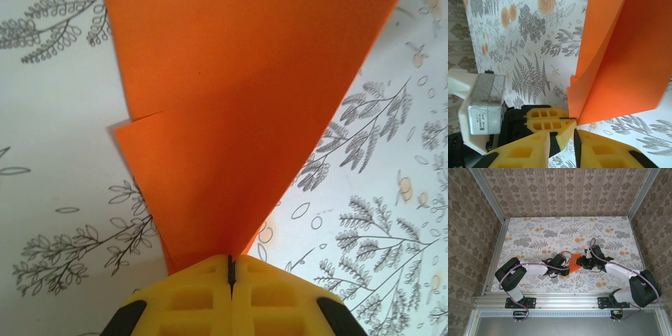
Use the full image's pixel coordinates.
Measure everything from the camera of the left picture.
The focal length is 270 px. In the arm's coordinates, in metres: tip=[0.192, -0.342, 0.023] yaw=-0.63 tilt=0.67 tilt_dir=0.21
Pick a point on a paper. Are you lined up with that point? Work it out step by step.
Paper: pixel (237, 126)
Spot straight below the gripper: (219, 260)
Gap right in the image: about 0.006 m
Gap up in the image: about 0.050 m
Image right, in the arm's axes = (cos(yaw), sin(yaw)) = (cos(-0.63), sin(-0.63)) = (0.808, -0.589)
Image up, in the arm's axes = (-sin(yaw), cos(yaw)) = (0.589, 0.808)
Move = gap right * image right + gap up * image up = 0.006 * (0.808, -0.589) + 0.050 * (0.589, 0.808) = (0.034, 0.037) m
Target = tip + move = (0.192, -0.342) + (0.034, 0.037) = (0.226, -0.305) m
Length of the move = sqrt(0.034^2 + 0.037^2) = 0.050 m
Lined up (within 0.02 m)? 0.050 >= 0.02, so no
